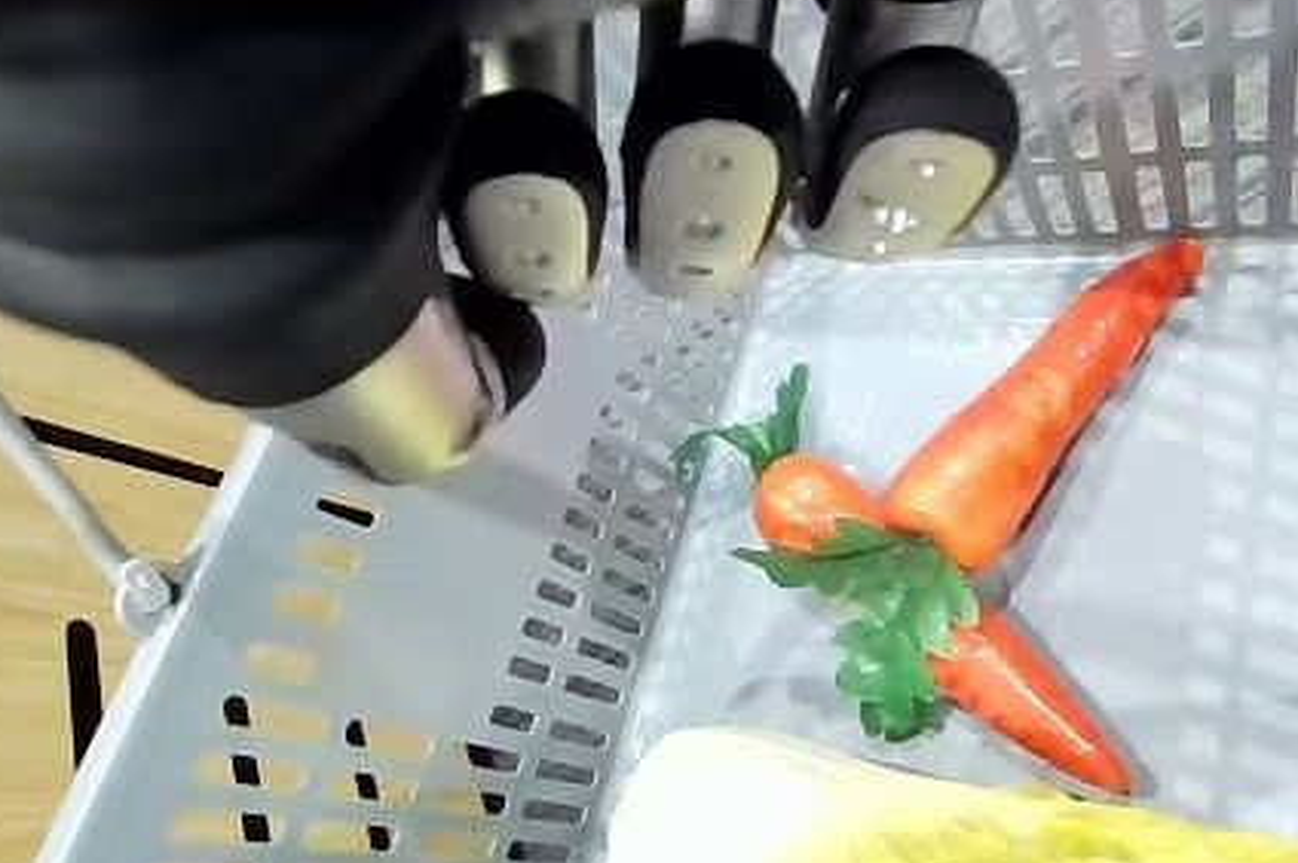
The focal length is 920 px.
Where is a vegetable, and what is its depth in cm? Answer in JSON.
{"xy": [971, 485], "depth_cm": 27.5}
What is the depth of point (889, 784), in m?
0.23
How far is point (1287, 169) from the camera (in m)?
0.26
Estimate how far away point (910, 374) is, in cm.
32.8
